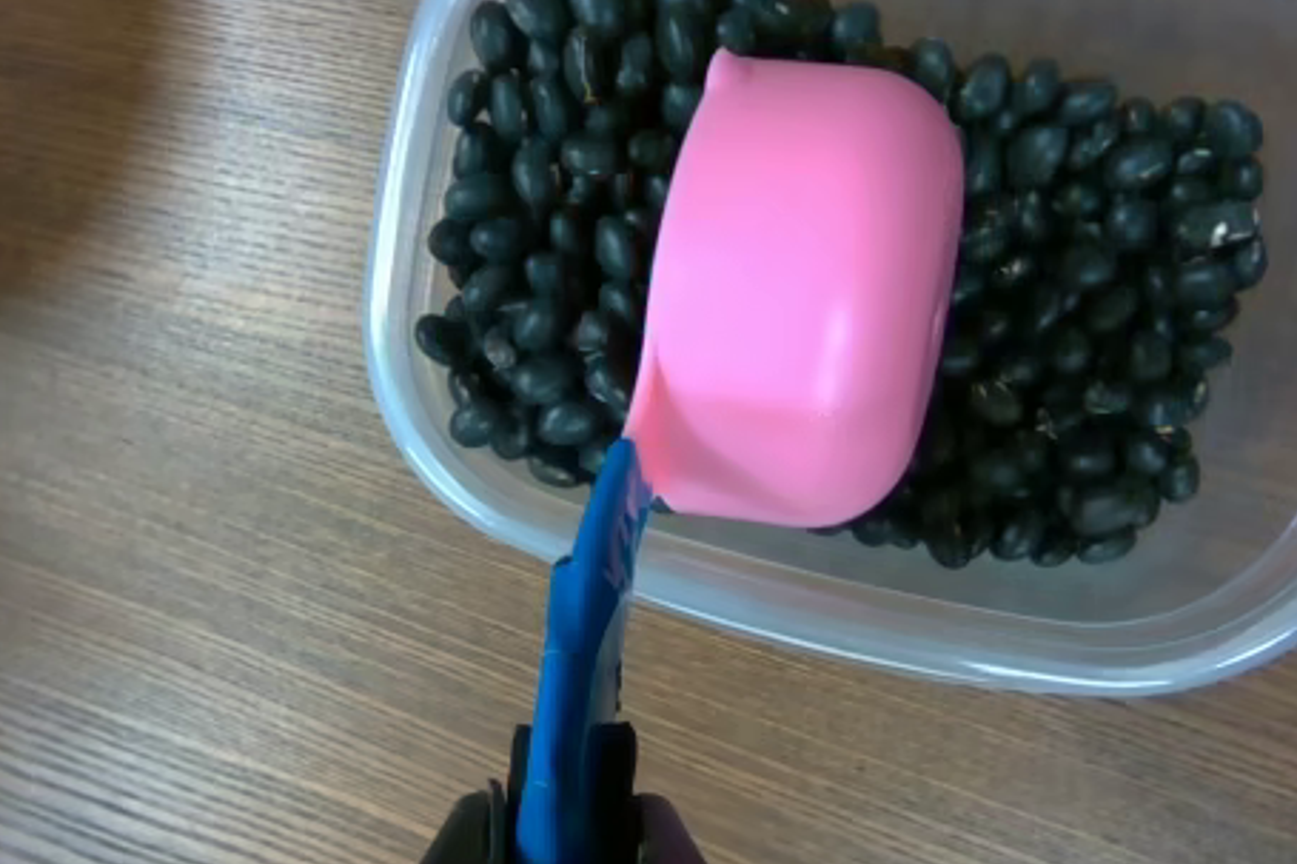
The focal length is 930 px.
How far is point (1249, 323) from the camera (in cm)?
19.1
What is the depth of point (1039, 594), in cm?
19.1
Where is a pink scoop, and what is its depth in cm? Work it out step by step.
Location: (816, 201)
Opposite edges: (761, 519), (836, 66)
Apparent size = √((836 − 761)² + (519 − 66)²) = 459 px
Physical size ≈ 6.7 cm
Depth = focal length × physical size ÷ apparent size = 930 × 6.7 ÷ 459 = 13.6 cm
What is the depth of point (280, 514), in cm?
24.9
